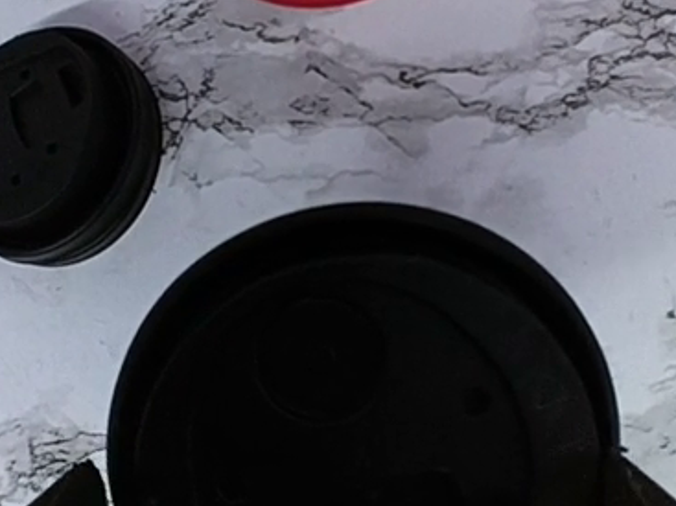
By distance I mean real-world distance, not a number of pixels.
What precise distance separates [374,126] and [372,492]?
0.147 m

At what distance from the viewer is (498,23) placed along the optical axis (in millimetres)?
214

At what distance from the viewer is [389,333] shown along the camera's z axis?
9.5 centimetres

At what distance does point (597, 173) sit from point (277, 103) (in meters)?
0.116

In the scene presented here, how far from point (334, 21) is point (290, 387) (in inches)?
6.36

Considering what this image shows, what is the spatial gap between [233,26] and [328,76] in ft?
0.137

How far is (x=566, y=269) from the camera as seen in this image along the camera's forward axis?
0.681 feet

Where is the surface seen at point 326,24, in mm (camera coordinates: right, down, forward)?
(-4, -82, 219)

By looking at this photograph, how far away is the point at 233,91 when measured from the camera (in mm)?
220

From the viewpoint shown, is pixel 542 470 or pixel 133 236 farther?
pixel 133 236

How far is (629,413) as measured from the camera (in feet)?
0.667

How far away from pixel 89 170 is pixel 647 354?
19.9 cm

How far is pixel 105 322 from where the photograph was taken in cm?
22.0

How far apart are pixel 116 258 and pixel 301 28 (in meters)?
0.107

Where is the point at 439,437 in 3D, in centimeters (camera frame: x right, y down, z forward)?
(1.5, 2.8, 9.2)

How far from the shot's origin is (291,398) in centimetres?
9.5

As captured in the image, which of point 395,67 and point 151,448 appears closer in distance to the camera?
point 151,448

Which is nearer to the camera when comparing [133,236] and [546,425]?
[546,425]

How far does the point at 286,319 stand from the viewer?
0.097 metres

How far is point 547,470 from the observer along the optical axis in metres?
0.090

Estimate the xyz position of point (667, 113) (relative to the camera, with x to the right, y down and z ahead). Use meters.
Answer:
(0.121, -0.049, 0.207)
